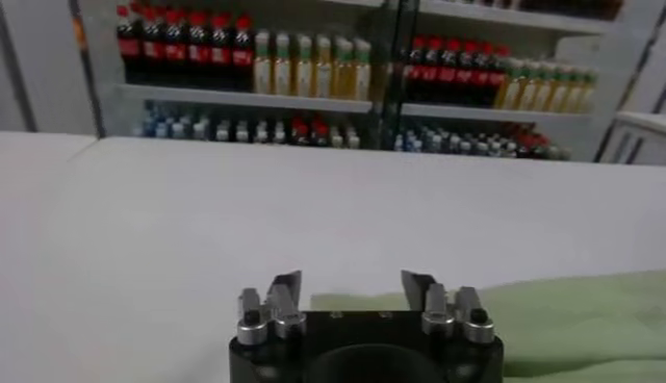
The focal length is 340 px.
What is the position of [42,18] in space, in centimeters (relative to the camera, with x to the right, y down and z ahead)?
(-132.4, -81.2, 155.0)

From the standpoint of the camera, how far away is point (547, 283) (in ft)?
1.14

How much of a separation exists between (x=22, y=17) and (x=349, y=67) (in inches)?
59.97

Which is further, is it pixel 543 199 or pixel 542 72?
pixel 542 72

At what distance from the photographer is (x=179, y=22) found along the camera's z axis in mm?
1123

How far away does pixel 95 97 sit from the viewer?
1.08 metres

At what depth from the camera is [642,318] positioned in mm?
314

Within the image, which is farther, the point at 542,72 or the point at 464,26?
the point at 464,26

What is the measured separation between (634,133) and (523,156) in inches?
14.78

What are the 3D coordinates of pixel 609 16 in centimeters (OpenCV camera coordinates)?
(109.4, -71.6, 135.0)

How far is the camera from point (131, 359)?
0.23 meters

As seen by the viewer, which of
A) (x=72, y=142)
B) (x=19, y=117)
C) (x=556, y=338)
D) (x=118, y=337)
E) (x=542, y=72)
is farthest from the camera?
(x=19, y=117)

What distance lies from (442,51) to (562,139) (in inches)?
32.34

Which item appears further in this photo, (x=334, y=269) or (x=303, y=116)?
(x=303, y=116)

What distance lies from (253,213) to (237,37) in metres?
0.97

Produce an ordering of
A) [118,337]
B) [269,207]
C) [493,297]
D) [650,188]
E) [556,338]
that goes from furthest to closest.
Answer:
[650,188] → [269,207] → [493,297] → [556,338] → [118,337]

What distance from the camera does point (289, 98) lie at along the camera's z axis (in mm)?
1234

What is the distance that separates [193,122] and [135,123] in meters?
0.21

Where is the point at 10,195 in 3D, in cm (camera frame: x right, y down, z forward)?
(-35.5, -0.2, 37.5)

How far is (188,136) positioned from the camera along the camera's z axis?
1.26m

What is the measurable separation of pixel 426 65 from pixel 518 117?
47.9cm

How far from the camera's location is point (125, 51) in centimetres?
111.6

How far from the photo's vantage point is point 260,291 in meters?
0.29
